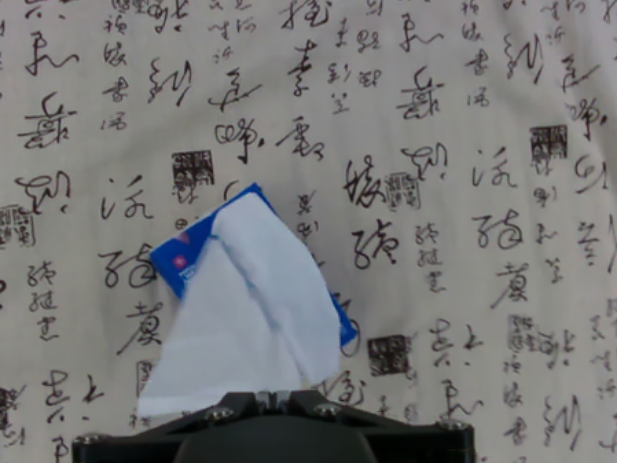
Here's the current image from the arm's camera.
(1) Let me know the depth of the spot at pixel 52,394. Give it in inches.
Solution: Estimated at 17.4 in.
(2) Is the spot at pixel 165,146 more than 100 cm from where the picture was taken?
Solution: no
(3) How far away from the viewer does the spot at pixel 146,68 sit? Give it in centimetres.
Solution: I'd estimate 48.4 cm.
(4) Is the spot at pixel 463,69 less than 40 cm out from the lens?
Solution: no
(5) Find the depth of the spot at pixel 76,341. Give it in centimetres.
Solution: Somewhere near 44.9 cm.
